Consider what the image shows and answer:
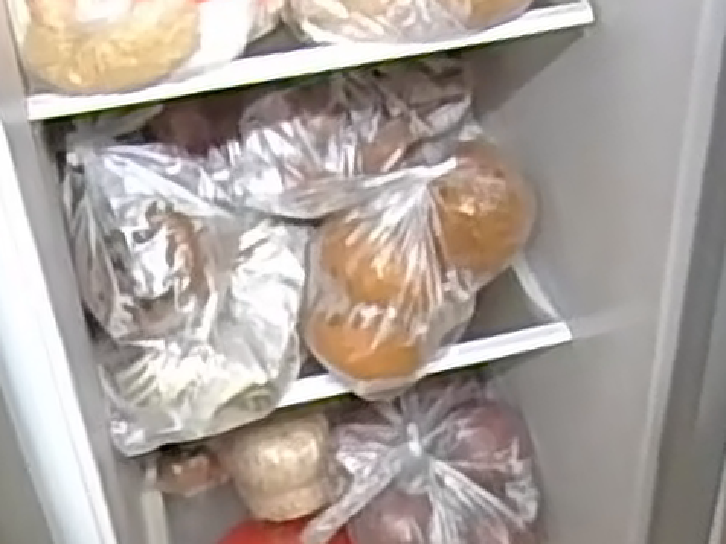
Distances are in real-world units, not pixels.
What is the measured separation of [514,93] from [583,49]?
0.147 meters

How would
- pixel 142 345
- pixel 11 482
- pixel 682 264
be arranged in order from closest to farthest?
pixel 11 482, pixel 682 264, pixel 142 345

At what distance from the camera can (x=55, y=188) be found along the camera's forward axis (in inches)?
32.14

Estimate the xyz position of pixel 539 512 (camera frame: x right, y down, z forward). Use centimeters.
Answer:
(15.5, 21.1, 107.5)

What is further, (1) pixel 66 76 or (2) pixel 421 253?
(2) pixel 421 253

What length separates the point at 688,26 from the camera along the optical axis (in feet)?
2.081

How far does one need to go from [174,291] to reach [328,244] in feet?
0.401

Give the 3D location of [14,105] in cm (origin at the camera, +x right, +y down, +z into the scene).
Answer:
(-19.3, -9.2, 66.5)

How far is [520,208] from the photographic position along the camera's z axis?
849 mm

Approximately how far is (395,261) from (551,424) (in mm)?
295

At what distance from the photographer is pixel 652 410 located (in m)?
0.811

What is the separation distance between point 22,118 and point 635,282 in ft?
1.312

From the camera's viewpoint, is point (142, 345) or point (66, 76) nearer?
point (66, 76)

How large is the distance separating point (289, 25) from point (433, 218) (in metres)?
0.183

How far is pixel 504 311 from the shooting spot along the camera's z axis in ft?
3.430

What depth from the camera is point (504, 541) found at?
3.427 ft

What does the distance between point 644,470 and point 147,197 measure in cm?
38.9

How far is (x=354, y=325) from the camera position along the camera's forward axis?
838 millimetres

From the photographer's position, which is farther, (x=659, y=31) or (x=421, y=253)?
(x=421, y=253)

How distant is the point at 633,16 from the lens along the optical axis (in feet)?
2.298

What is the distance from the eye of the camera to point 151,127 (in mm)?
830

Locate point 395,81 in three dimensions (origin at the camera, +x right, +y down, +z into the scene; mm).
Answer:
(24, -142, 895)

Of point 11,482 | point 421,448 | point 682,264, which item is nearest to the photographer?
point 11,482
